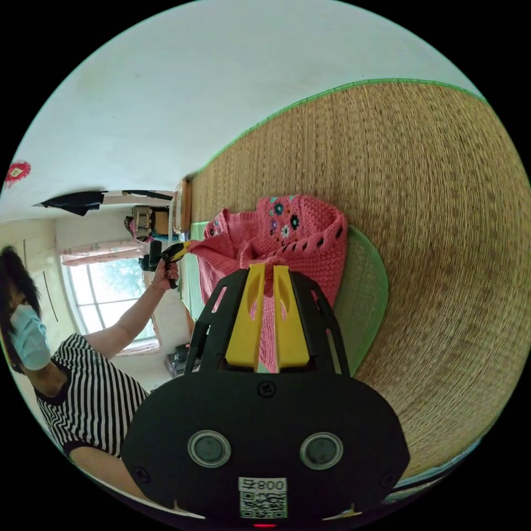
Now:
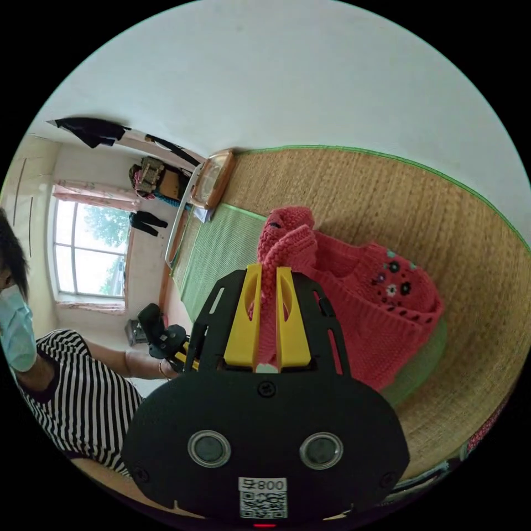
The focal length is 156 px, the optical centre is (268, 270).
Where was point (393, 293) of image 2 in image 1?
[287, 233]
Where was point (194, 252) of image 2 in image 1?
[188, 271]
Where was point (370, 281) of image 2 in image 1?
[269, 233]
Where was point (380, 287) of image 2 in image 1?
[276, 233]
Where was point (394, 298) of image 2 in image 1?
[289, 236]
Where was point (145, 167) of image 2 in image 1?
[136, 216]
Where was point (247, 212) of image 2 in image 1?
[203, 222]
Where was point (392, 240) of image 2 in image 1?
[278, 187]
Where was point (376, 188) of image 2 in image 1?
[259, 154]
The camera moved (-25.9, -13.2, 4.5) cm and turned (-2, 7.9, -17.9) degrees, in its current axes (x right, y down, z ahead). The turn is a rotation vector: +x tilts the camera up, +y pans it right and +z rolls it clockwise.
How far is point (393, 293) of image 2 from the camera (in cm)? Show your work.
In image 1: (287, 233)
Lens distortion: too large to triangulate
Estimated depth ≈ 27.9 cm
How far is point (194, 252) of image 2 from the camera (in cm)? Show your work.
In image 1: (188, 271)
Lens distortion: too large to triangulate
Estimated depth ≈ 106.9 cm
